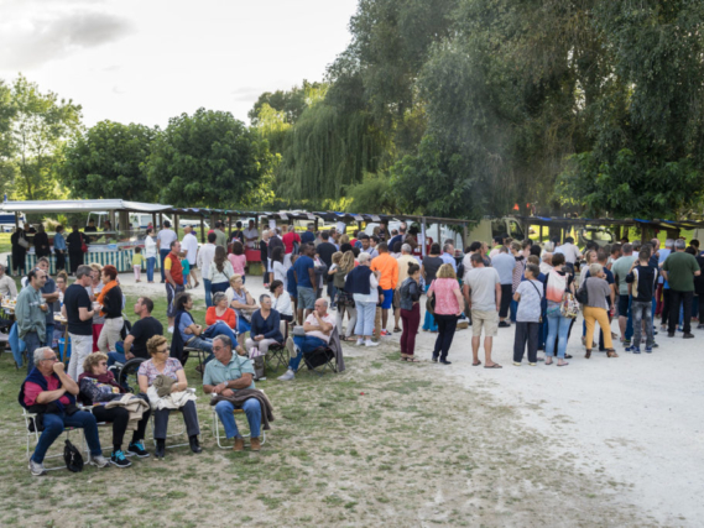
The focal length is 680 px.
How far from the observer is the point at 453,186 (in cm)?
2517

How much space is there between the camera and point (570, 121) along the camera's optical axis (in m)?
22.3

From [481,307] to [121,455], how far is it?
18.3 ft

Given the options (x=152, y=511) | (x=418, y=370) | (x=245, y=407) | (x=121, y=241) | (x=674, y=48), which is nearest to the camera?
(x=152, y=511)

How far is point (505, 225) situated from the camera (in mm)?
24976

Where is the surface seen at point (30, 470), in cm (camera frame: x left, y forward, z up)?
(291, 619, -187)

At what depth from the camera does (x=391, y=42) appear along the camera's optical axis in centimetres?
2981

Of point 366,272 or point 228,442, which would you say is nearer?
point 228,442

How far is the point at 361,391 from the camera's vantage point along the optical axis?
8898 millimetres

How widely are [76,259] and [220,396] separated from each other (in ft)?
49.5

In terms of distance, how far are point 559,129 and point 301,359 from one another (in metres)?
15.7

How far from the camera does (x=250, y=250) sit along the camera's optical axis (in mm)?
21737

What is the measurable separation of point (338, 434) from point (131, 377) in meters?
3.86

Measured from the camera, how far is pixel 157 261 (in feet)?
68.5

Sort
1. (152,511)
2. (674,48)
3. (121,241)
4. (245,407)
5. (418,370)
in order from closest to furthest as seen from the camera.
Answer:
(152,511) → (245,407) → (418,370) → (674,48) → (121,241)

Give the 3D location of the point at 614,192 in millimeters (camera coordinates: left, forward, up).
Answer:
(-7432, 19208, 2034)

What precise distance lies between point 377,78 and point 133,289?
15.9 meters

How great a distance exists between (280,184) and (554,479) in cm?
3185

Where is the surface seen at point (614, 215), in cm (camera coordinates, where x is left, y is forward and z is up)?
(-786, 2031, 145)

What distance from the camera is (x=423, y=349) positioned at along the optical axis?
11.5m

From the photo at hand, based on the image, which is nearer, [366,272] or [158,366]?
[158,366]

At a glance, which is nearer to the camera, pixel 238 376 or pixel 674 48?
pixel 238 376

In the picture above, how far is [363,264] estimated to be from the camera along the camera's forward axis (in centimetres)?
1154
